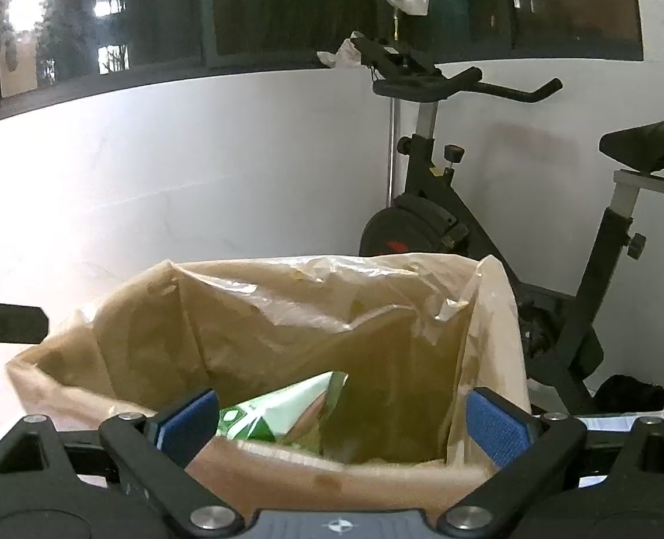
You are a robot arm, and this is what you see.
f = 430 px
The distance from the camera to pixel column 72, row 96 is 947 millimetres.
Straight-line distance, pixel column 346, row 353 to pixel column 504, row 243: 1078 millimetres.
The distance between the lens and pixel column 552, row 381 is 965 millimetres.
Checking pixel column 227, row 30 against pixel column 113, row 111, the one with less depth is pixel column 113, row 111.
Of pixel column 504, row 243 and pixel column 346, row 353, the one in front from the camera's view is pixel column 346, row 353.
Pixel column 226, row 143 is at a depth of 1188 millimetres.
